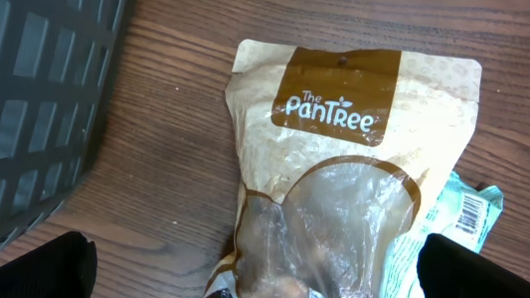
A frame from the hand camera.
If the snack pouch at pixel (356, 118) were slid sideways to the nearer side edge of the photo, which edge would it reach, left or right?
right
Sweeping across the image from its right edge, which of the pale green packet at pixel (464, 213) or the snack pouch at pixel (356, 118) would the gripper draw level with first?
the pale green packet
